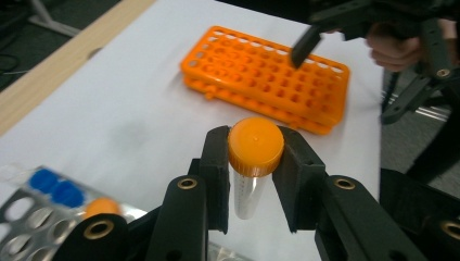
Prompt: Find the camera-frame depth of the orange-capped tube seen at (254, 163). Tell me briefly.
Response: About 8.8 cm from the camera.

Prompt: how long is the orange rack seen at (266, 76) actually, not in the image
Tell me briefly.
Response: Roughly 24.5 cm at its longest.

